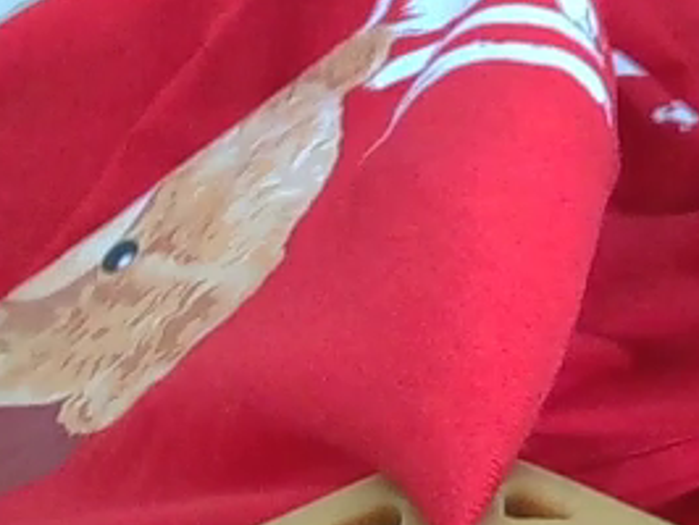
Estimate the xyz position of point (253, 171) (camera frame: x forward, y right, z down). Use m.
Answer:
(0.247, -0.023, -0.022)

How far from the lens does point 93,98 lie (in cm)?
29.1

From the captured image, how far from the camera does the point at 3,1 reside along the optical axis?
0.303 m

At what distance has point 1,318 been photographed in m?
0.256

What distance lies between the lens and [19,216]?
0.279 meters

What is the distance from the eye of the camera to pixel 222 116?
11.37 inches

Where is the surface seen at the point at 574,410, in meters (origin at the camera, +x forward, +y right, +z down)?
(0.235, 0.051, 0.033)

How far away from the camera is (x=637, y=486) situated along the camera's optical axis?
9.08 inches

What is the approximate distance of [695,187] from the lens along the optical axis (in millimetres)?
277

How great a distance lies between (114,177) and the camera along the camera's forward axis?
28.2 cm

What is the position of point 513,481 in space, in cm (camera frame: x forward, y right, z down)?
(8.7, 1.4, 1.8)

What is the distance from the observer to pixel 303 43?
0.981 ft

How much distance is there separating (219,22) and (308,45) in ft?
0.088
